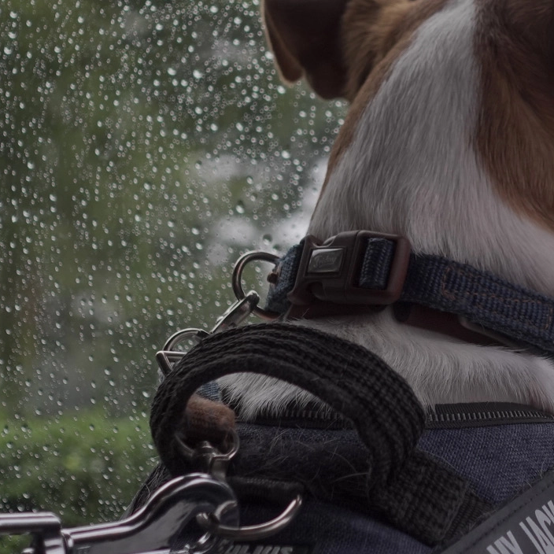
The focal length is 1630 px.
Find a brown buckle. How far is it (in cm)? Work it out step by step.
Pixel: (345, 271)
Endpoints: (295, 278), (408, 262)
Size in the image = √((408 − 295)² + (278 − 262)²) = 114 px
Physical size ≈ 3.8 cm
Depth = focal length × physical size ÷ size in the image = 1630 × 3.8 ÷ 114 = 54.3 cm
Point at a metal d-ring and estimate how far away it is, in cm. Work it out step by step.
Pixel: (251, 529)
Endpoints: (201, 527), (293, 518)
Size in the image = √((293 − 201)² + (527 − 518)²) = 92 px
Physical size ≈ 2.7 cm
Depth = focal length × physical size ÷ size in the image = 1630 × 2.7 ÷ 92 = 47.8 cm
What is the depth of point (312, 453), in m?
0.500
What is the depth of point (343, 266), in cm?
53.0
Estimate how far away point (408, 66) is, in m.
0.586
